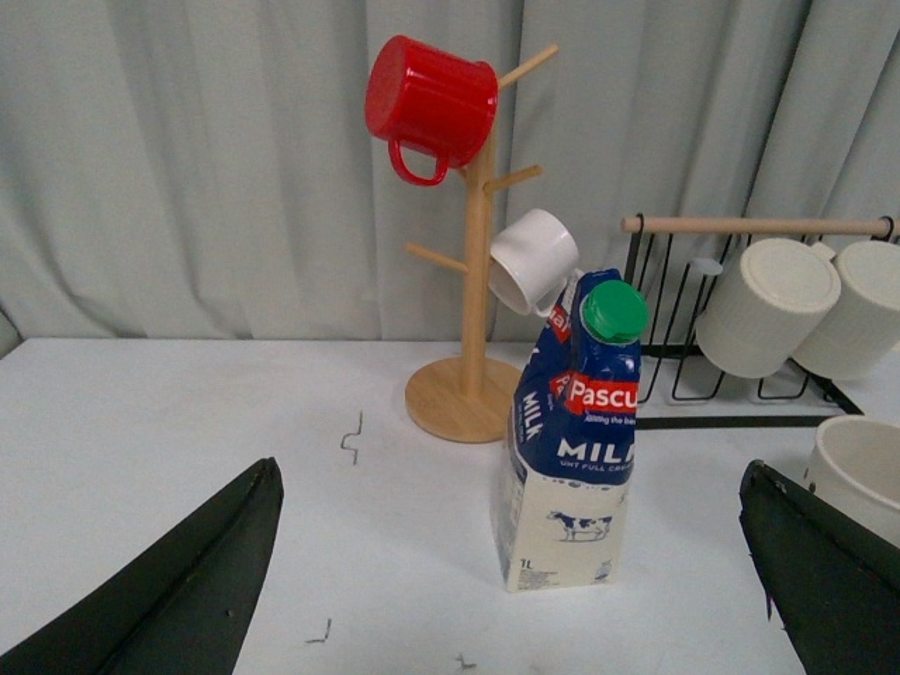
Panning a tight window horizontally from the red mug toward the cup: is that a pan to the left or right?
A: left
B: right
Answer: B
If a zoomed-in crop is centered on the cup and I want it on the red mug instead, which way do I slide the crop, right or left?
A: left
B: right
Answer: A
